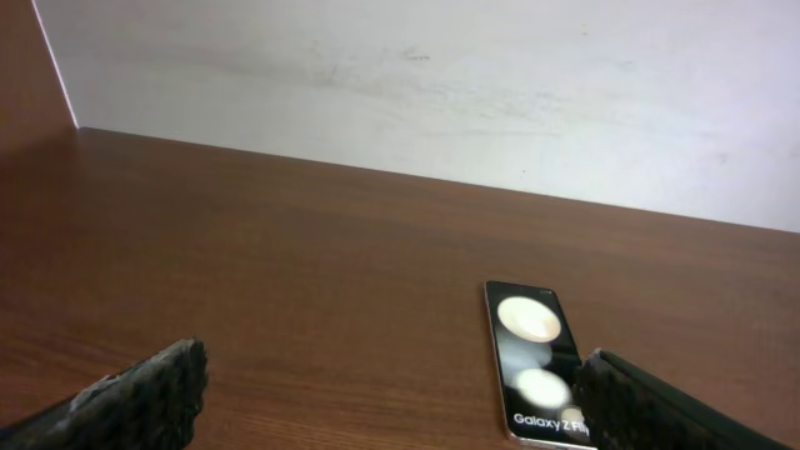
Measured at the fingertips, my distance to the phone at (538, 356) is 268 millimeters.
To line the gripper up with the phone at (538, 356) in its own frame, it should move 111 millimeters right and 167 millimeters down.
